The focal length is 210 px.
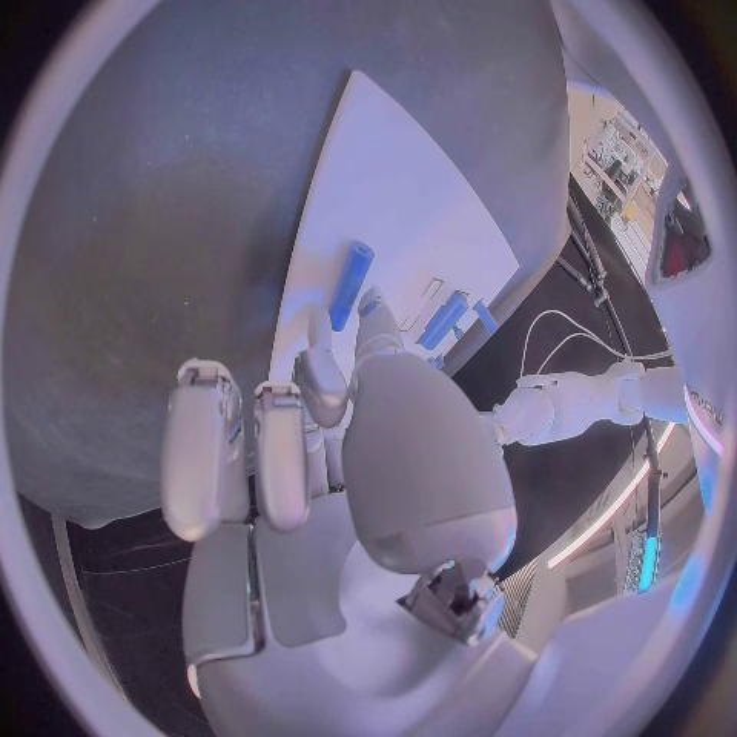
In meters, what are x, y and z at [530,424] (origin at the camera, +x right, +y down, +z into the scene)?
(0.313, 0.084, 0.301)

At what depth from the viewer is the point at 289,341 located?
0.142m

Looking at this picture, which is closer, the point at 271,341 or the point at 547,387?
the point at 271,341

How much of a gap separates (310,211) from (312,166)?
17 millimetres

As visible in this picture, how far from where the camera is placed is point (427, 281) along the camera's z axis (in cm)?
17.4

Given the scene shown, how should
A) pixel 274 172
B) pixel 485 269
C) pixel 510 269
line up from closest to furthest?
pixel 274 172, pixel 485 269, pixel 510 269

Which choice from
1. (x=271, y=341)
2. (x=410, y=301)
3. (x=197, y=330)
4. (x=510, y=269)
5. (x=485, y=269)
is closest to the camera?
(x=197, y=330)

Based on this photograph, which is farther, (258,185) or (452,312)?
(452,312)

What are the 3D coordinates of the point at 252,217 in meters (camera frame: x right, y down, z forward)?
(-0.047, -0.053, 0.075)

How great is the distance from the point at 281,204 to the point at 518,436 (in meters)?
0.438

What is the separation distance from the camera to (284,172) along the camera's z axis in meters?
0.069

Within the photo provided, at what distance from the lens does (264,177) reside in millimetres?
65

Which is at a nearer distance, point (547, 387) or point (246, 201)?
point (246, 201)

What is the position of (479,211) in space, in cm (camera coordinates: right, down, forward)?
(10.1, -10.7, 14.0)

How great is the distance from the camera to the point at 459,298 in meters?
0.181

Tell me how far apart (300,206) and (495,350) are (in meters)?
0.772

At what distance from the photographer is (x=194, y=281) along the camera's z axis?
77 mm

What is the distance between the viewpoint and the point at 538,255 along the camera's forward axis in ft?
1.057

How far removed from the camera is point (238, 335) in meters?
0.117

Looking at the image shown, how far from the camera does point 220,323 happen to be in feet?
0.336

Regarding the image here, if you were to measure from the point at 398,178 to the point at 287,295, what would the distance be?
0.265ft

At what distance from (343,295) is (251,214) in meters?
0.060

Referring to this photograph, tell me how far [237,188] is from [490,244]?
0.234 meters
